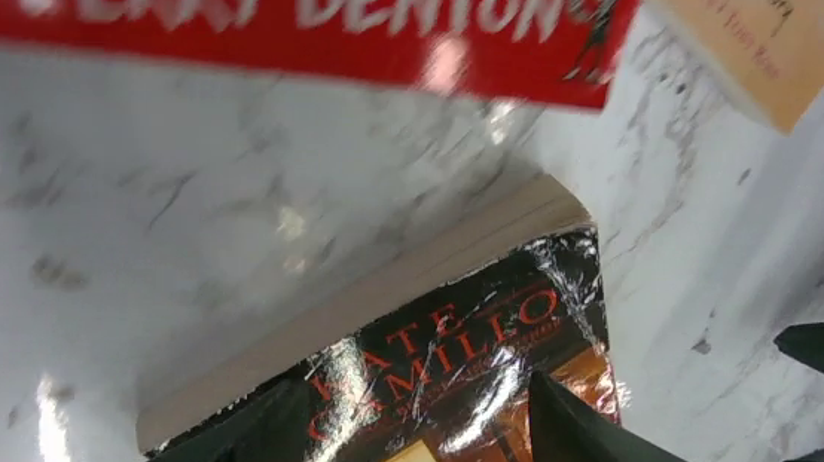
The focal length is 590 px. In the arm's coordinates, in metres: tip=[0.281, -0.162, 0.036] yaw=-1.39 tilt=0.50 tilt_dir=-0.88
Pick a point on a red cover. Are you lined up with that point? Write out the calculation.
Red cover: at (534, 30)
Spot straight below the gripper: (396, 362)
Gap right in the image ≈ 0.025 m
Gap up in the image ≈ 0.083 m
Image right, in the arm's axes = (cos(yaw), sin(yaw)) = (cos(-1.39), sin(-1.39)) = (0.180, -0.984)
Image up, in the arm's axes = (-sin(yaw), cos(yaw)) = (0.984, 0.180)
Move = gap right × image right + gap up × image up = 0.025 × (0.180, -0.984) + 0.083 × (0.984, 0.180) = (0.086, -0.010) m
Goal = tip + move = (0.281, -0.162) + (0.086, -0.010) = (0.367, -0.172) m
Length of the move = √(0.086² + (-0.010)²) = 0.087 m
Lined up (within 0.02 m)? 0.087 ≥ 0.02, so no
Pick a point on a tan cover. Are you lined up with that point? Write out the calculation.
Tan cover: at (775, 25)
Spot straight below the gripper: (396, 362)
Gap right in the image ≈ 0.112 m
Gap up in the image ≈ 0.074 m
Image right, in the arm's axes = (cos(yaw), sin(yaw)) = (cos(-1.39), sin(-1.39)) = (0.180, -0.984)
Image up, in the arm's axes = (-sin(yaw), cos(yaw)) = (0.984, 0.180)
Move = gap right × image right + gap up × image up = 0.112 × (0.180, -0.984) + 0.074 × (0.984, 0.180) = (0.093, -0.097) m
Goal = tip + move = (0.281, -0.162) + (0.093, -0.097) = (0.374, -0.259) m
Length of the move = √(0.093² + (-0.097)²) = 0.134 m
Lined up (within 0.02 m)? 0.134 ≥ 0.02, so no
